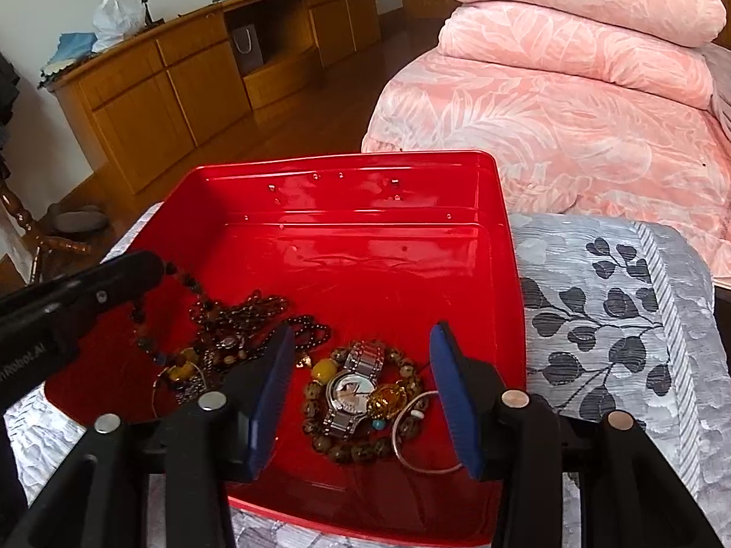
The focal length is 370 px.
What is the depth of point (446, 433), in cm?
16.8
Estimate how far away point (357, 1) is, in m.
2.200
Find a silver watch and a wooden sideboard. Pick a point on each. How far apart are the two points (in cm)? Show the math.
Silver watch: at (353, 390), depth ≈ 18.7 cm
Wooden sideboard: at (207, 79), depth ≈ 147.0 cm
Offset across the image ≈ 106.3 cm
Depth offset = 147.0 − 18.7 = 128.3 cm
Total distance = √(offset across the image² + depth offset²) = √(106.3² + 128.3²) = 166.6 cm
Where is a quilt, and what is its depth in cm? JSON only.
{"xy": [619, 325], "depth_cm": 19.0}
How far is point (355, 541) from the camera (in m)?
0.134
